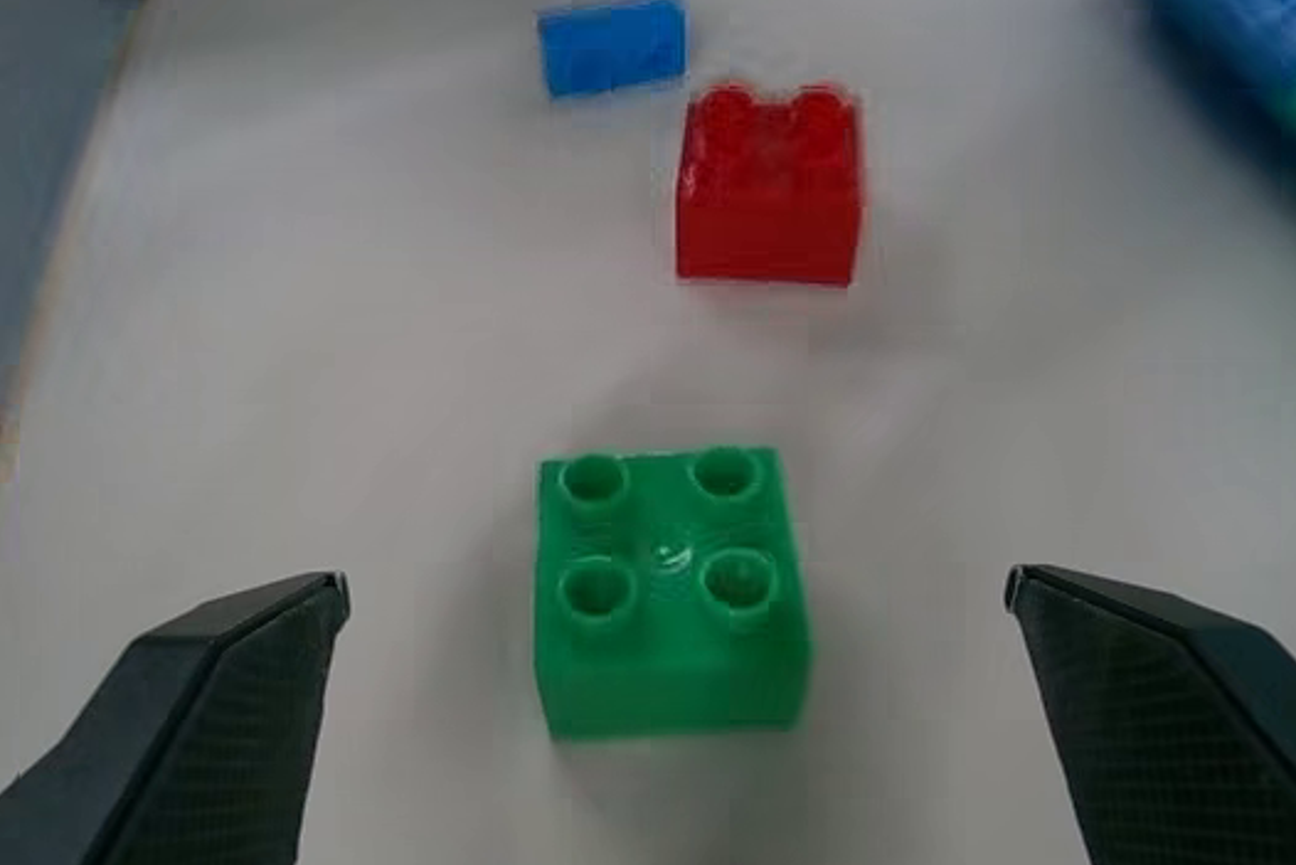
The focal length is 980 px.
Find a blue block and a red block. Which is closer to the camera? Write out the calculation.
Blue block: pixel (597, 48), depth ~ 20.8 cm
Red block: pixel (774, 166), depth ~ 16.9 cm
Comparison: 16.9 < 20.8
Closer to the camera: red block
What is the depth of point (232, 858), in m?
0.072
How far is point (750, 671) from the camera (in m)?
0.114
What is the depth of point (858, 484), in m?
0.149
